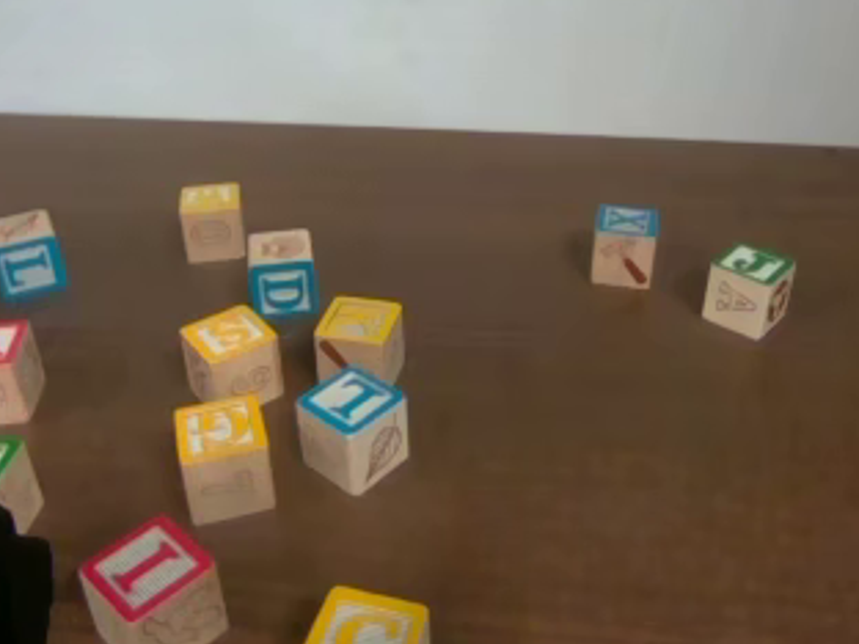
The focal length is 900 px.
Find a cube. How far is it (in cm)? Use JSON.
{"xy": [152, 584], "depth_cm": 25.9}
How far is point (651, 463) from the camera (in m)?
0.346
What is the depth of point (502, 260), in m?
0.476
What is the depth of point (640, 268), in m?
0.446
